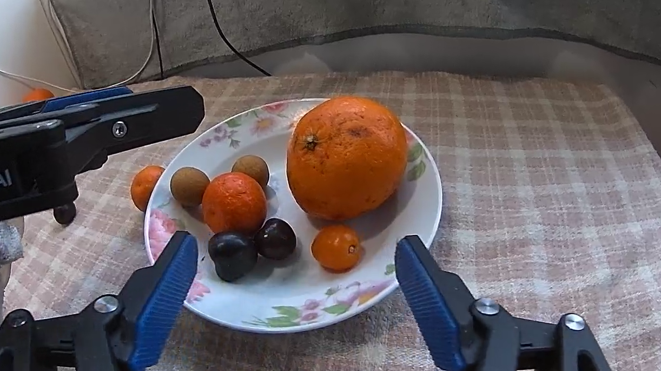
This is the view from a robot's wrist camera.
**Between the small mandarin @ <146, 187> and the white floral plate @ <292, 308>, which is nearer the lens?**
white floral plate

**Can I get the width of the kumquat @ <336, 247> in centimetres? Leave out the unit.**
2.7

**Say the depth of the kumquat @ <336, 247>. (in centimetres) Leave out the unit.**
16.5

